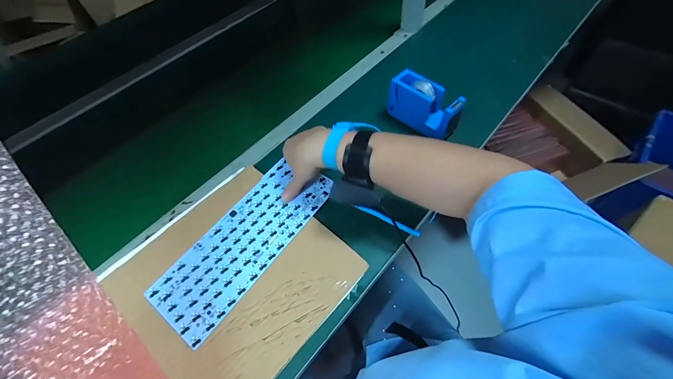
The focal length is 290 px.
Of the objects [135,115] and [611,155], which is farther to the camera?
[611,155]

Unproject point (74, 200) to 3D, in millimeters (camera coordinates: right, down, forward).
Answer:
(-621, 27, 690)

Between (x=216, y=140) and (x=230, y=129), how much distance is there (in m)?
0.052

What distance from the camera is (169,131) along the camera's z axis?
2.758ft

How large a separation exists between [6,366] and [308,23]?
3.587 feet

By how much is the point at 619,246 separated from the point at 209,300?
0.445 metres

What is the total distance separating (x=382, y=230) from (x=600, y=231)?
268 mm

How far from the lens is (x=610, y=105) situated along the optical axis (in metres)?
1.303

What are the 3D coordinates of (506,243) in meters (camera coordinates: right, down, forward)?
(0.151, 0.047, 0.259)

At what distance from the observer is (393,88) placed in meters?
0.534

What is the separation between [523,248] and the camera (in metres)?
0.244

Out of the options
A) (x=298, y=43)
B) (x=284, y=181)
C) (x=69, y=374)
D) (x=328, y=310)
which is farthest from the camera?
(x=298, y=43)

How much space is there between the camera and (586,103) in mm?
1365

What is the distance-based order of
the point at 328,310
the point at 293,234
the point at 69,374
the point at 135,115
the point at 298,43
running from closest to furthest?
1. the point at 69,374
2. the point at 328,310
3. the point at 293,234
4. the point at 135,115
5. the point at 298,43

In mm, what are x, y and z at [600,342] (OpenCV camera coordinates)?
(155, 89, 171)

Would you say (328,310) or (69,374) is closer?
(69,374)

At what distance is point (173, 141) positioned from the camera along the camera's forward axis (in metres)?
0.847

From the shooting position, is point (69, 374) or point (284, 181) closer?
point (69, 374)

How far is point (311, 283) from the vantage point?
0.414 metres

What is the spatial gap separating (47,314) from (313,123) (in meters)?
0.465

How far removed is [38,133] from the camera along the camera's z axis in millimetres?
645

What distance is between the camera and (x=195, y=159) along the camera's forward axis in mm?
881

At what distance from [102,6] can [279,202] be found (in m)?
2.202
